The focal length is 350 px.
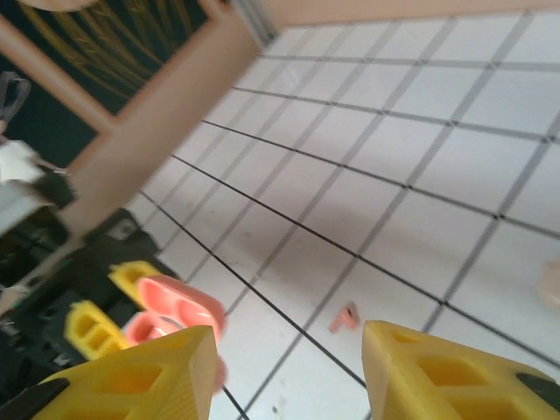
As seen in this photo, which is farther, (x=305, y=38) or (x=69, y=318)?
(x=305, y=38)

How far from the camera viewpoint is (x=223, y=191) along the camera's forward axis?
0.570m

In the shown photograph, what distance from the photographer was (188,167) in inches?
26.36

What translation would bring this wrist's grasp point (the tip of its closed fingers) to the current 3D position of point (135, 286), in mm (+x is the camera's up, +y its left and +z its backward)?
(-8, 86, -107)

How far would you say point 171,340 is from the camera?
0.080m

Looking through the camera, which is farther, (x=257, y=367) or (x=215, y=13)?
(x=215, y=13)

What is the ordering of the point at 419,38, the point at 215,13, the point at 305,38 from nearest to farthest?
1. the point at 419,38
2. the point at 305,38
3. the point at 215,13

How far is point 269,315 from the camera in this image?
1.293 ft

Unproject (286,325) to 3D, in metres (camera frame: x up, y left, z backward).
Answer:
(-0.122, -0.007, -0.376)

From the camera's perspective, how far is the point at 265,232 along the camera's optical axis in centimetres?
47.0

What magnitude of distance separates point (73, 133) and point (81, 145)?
0.089 ft

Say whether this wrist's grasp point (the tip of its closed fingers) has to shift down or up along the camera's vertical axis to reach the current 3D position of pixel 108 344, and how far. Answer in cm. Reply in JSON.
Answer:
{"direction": "down", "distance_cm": 3.6}

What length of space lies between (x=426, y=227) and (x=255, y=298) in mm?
210

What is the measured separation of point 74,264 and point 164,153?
2.049 feet

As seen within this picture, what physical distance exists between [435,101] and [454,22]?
0.550ft

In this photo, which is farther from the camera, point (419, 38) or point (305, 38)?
point (305, 38)

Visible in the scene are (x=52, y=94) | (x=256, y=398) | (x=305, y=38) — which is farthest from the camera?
(x=305, y=38)

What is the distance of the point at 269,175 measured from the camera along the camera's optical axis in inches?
20.91

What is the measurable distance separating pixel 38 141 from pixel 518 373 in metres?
0.783

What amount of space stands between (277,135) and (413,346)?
1.742ft

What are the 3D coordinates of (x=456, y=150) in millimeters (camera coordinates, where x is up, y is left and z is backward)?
(71, -200, -389)

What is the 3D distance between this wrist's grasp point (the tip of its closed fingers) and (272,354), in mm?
296

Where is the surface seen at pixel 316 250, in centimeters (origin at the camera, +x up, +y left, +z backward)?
(-4.4, -4.3, -41.1)

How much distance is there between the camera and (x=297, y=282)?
40.0cm

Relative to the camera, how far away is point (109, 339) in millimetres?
185

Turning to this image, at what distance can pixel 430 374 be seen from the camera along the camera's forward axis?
2.71 inches

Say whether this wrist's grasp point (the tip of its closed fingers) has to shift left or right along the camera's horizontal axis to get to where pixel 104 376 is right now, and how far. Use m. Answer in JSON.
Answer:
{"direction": "left", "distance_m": 0.036}
